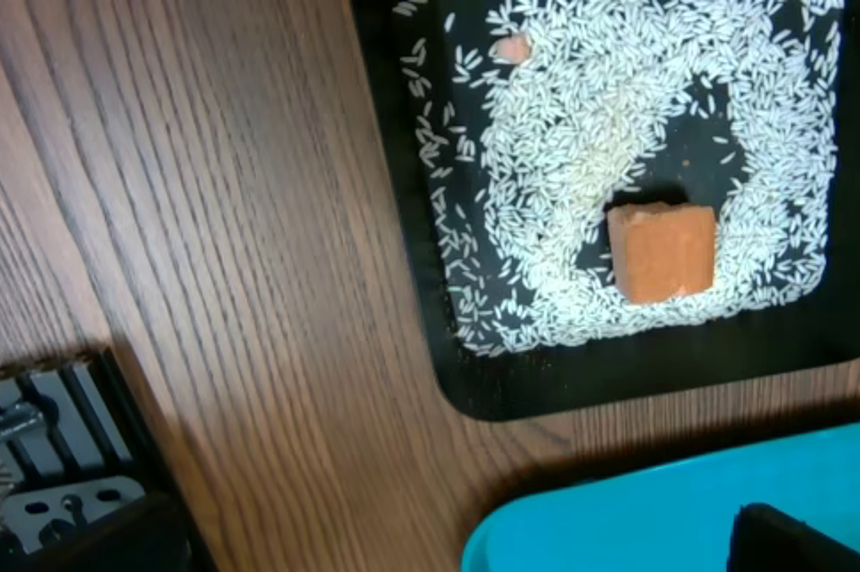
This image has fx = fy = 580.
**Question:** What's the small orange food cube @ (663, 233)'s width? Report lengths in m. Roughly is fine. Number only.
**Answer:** 0.04

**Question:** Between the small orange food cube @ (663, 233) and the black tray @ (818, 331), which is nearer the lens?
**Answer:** small orange food cube

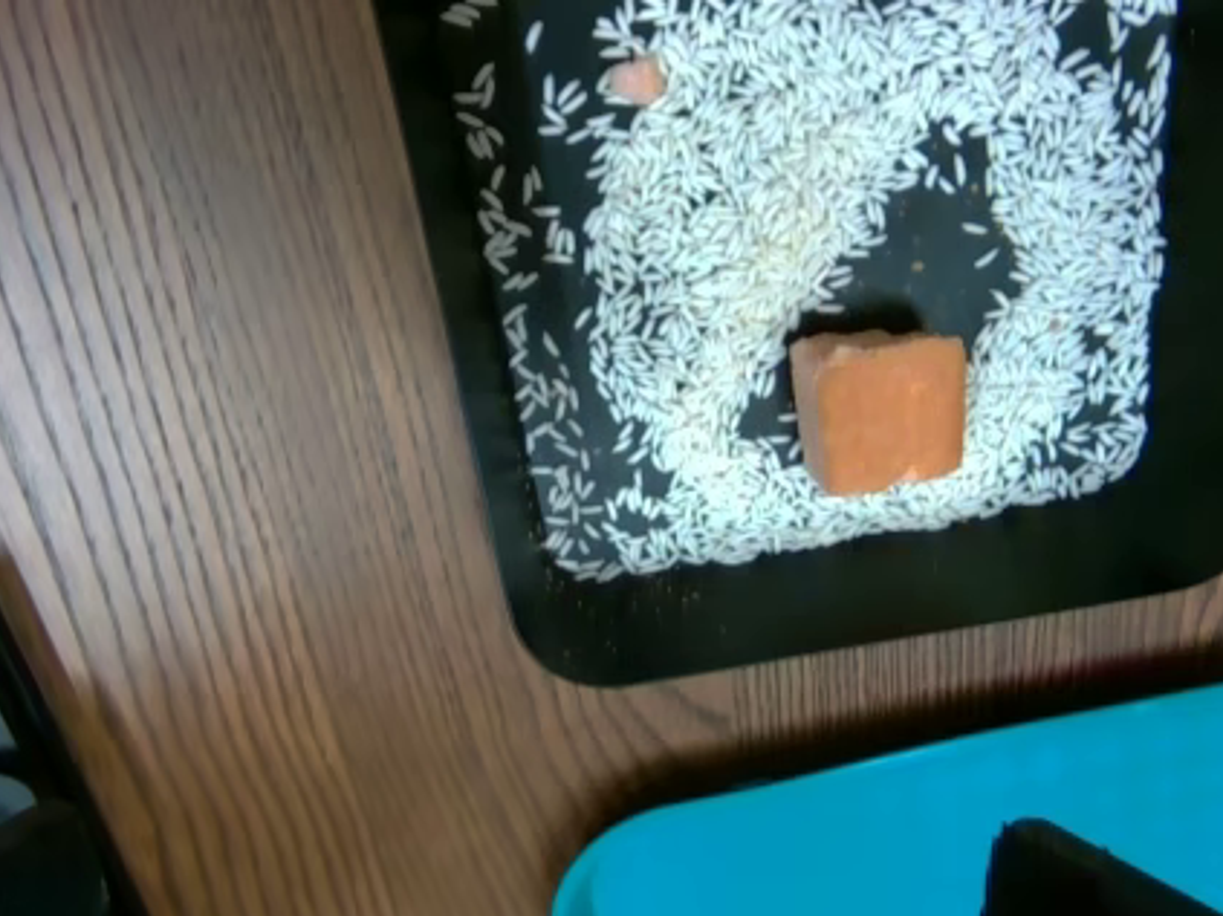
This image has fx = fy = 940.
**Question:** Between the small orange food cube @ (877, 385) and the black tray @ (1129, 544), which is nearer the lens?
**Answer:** small orange food cube

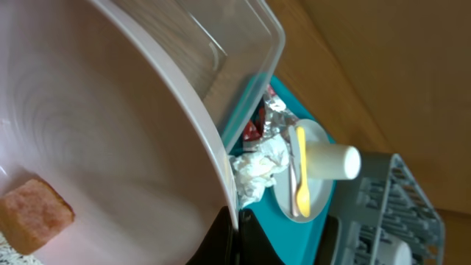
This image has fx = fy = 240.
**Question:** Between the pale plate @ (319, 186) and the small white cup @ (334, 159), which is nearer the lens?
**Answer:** small white cup

